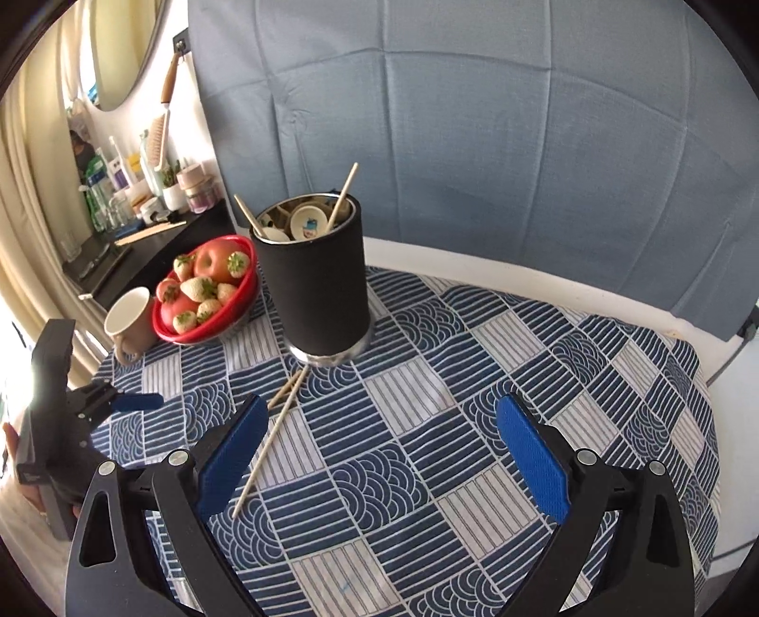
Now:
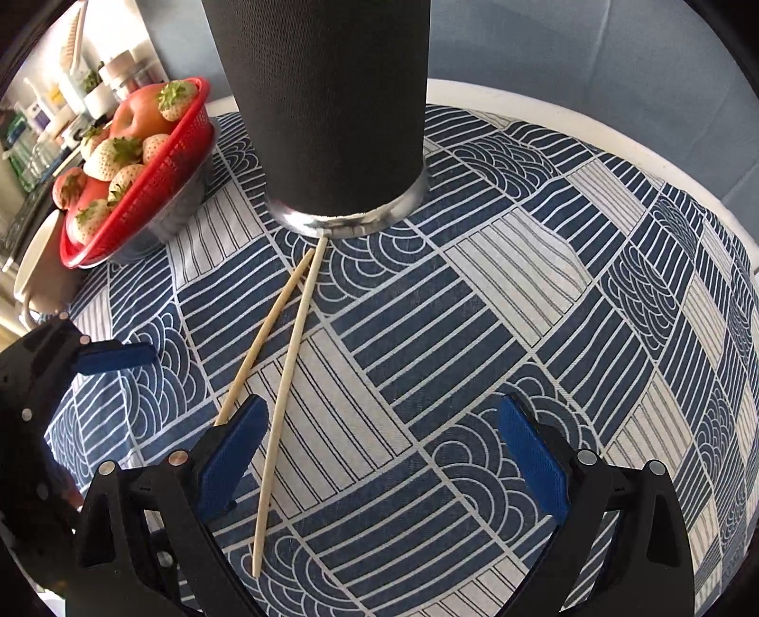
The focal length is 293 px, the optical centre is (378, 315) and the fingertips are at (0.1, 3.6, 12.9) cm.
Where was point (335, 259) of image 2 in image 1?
[311, 377]
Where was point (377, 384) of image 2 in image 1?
[315, 438]
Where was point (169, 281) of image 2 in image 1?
[224, 366]
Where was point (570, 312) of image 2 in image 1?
[428, 420]
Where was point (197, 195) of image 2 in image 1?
[245, 319]
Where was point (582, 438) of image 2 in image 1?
[416, 487]
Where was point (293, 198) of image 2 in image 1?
[295, 340]
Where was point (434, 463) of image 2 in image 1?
[332, 478]
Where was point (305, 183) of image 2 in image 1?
[301, 334]
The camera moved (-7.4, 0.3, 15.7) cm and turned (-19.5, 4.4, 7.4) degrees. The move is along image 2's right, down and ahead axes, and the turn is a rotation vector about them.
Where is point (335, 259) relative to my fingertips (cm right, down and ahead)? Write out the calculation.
In image 1: (311, 377)
Lens distortion: too large to triangulate
Estimated depth ≈ 16.1 cm
Right of the camera = (x - centre x) × depth / focal length = (335 - 378) × 16.1 / 293 = -2.4 cm
Down from the camera = (y - centre y) × depth / focal length = (259 - 315) × 16.1 / 293 = -3.1 cm
From the fingertips = (right, down, depth) - fingertips = (-2.4, -3.1, 16.1) - (0.1, 3.6, 12.9) = (-2.5, -6.7, 3.2) cm
Between the fingers? no
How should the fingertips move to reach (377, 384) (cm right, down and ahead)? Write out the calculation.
In image 1: (315, 438)
Lens distortion: too large to triangulate
Estimated depth ≈ 13.3 cm
Right of the camera = (x - centre x) × depth / focal length = (377 - 378) × 13.3 / 293 = 0.0 cm
Down from the camera = (y - centre y) × depth / focal length = (384 - 315) × 13.3 / 293 = 3.1 cm
From the fingertips = (right, down, depth) - fingertips = (0.0, 3.1, 13.3) - (0.1, 3.6, 12.9) = (-0.1, -0.5, 0.4) cm
Between the fingers? yes
